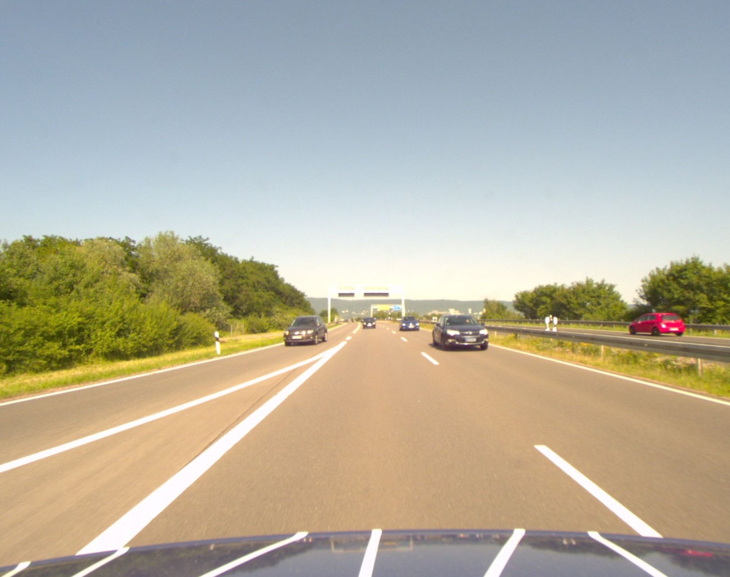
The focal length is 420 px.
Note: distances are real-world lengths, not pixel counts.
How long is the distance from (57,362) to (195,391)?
10.3 meters

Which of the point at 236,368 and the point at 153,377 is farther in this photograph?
the point at 236,368

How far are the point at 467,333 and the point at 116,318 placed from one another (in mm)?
16732

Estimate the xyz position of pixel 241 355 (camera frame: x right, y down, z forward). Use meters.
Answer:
(-5.76, 3.18, 19.84)

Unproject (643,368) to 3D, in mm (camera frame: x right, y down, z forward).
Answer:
(7613, 2184, 11144)

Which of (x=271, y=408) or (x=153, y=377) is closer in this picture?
(x=271, y=408)

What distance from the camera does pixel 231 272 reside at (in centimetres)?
6000

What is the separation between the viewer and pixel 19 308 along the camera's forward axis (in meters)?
17.4

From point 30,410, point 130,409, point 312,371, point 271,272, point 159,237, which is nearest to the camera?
point 130,409

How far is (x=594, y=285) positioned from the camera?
170 ft

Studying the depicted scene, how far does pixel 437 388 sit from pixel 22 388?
36.2 feet

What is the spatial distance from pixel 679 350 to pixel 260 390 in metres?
9.55

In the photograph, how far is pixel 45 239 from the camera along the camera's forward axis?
49.2 metres

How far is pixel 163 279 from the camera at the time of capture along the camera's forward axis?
50.9 meters

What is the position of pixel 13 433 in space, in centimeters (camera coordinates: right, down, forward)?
(-566, 236, 684)

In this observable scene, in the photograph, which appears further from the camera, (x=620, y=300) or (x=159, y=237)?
(x=159, y=237)

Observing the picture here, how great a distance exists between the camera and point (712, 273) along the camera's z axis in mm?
30742

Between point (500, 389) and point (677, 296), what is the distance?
32534 mm

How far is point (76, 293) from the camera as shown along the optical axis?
2152 centimetres

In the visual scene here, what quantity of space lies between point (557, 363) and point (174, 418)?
1120 centimetres

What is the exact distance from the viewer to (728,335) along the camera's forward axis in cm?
2717

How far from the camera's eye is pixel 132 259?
5241 cm

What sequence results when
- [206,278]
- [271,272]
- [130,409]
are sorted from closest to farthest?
[130,409] → [206,278] → [271,272]
